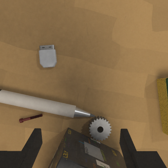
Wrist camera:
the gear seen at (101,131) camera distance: 8 in
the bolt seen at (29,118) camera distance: 8 in
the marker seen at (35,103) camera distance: 8 in
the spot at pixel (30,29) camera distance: 9 in
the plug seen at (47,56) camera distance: 8 in
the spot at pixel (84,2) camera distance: 9 in
